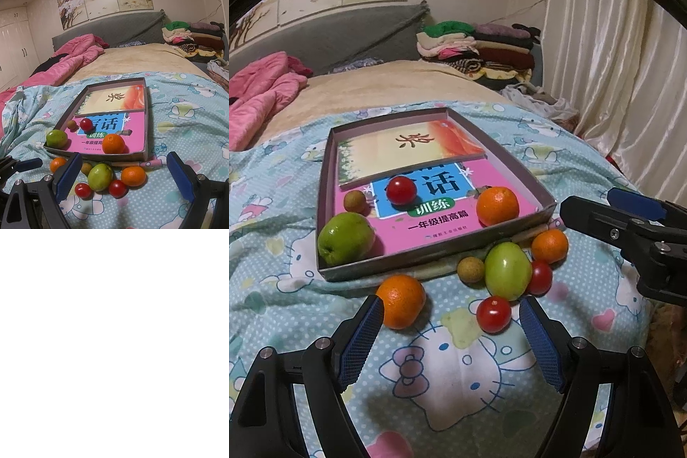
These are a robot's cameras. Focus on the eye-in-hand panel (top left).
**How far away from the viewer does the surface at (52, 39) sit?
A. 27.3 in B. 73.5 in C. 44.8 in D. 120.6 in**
B

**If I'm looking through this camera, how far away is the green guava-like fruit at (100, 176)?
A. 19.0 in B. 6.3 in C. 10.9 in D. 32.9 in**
B

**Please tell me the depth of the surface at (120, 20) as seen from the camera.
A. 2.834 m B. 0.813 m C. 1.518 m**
C

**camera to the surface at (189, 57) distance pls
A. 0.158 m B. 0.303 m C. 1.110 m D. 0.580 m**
C

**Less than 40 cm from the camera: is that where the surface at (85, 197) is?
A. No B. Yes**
B

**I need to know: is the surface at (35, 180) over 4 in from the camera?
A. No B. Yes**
B

